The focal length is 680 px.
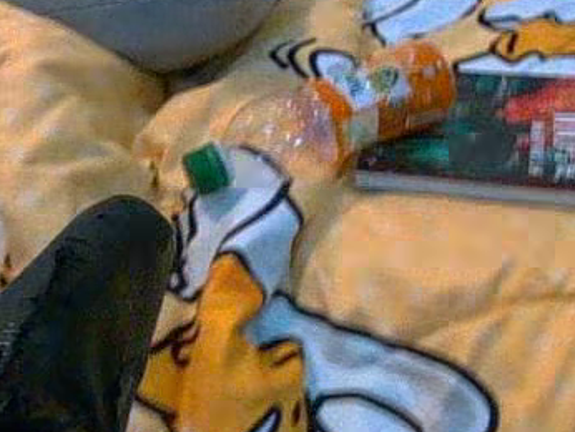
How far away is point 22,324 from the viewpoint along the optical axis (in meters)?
0.068

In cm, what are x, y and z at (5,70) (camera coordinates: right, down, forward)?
(-17.3, -9.0, 42.5)

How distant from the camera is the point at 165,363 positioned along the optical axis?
1.193ft

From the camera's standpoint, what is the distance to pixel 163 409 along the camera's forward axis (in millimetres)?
347

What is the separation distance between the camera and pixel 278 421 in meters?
0.338

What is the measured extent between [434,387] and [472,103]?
0.217m

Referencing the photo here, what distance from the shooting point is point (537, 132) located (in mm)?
433

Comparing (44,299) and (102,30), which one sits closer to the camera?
(44,299)

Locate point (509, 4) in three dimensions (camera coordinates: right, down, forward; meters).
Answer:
(0.204, -0.194, 0.596)

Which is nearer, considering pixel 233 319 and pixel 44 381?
pixel 44 381

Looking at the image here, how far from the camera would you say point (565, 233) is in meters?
0.368

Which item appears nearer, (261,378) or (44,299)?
(44,299)

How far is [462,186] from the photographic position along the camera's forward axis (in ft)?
1.327

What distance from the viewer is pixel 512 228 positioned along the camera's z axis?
1.241 ft

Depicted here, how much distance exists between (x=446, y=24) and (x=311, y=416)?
1.246 feet

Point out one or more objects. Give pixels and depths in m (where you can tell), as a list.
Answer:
- clear plastic bottle (343, 105)
- dark book (542, 137): 0.429 m

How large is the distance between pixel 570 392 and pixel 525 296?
53 mm

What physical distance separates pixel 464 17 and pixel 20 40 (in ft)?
1.196
